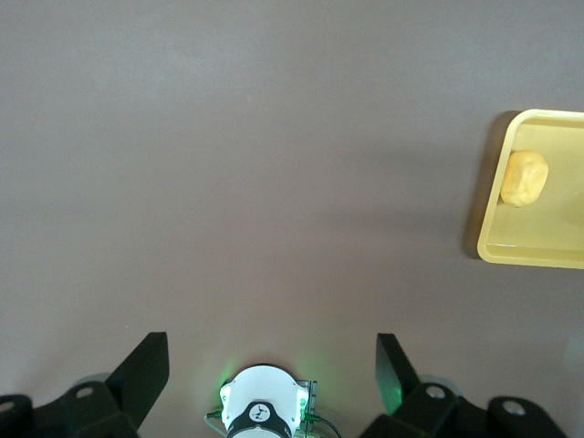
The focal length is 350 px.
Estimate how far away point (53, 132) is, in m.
0.592
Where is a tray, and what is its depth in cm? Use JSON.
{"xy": [540, 233], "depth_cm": 61.5}
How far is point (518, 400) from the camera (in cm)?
9.8
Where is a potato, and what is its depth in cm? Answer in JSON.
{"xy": [526, 172], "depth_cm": 54.6}
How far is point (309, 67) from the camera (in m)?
0.547
